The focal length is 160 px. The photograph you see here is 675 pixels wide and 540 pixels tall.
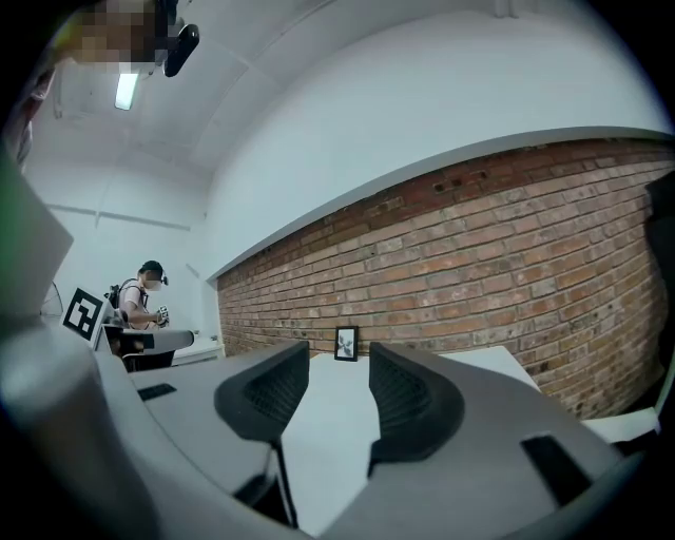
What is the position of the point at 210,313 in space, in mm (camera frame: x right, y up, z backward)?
(-1547, -554, -1567)

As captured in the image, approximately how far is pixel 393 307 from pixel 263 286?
3.011 ft

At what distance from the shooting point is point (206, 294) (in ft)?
5.218

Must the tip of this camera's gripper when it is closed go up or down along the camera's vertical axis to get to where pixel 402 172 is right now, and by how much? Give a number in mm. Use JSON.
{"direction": "up", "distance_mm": 397}

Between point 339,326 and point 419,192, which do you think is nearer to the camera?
point 419,192

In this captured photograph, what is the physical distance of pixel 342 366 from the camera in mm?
576

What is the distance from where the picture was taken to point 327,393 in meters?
0.405

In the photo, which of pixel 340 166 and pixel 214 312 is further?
pixel 214 312

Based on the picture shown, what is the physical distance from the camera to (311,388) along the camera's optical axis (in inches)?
17.38

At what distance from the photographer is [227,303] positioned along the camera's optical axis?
148.8 centimetres

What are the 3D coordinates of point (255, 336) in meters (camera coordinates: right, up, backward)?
(-0.665, -0.553, -1.126)

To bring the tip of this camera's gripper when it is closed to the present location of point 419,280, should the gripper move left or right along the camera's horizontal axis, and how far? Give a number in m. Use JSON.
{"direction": "right", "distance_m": 0.306}

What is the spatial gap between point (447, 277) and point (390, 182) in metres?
0.415

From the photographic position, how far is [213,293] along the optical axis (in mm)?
1656

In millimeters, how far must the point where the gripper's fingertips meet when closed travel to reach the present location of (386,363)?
44

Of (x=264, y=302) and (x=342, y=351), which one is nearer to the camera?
(x=342, y=351)

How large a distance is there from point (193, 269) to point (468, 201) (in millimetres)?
2536

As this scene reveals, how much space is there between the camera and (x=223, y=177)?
1579 millimetres

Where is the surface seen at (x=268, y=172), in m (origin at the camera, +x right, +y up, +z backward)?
(-0.482, 0.651, -0.937)

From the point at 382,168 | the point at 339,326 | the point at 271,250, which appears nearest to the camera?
the point at 382,168

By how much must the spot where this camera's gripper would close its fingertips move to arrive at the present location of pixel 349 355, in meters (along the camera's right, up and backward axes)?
(0.051, -0.320, -0.513)

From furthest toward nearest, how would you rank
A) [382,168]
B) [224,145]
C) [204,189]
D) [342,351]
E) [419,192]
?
[204,189] → [224,145] → [342,351] → [419,192] → [382,168]

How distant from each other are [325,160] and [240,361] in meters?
0.816

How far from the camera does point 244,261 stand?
4.238ft

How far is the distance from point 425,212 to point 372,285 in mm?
361

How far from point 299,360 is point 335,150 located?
814mm

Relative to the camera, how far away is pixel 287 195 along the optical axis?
79.1cm
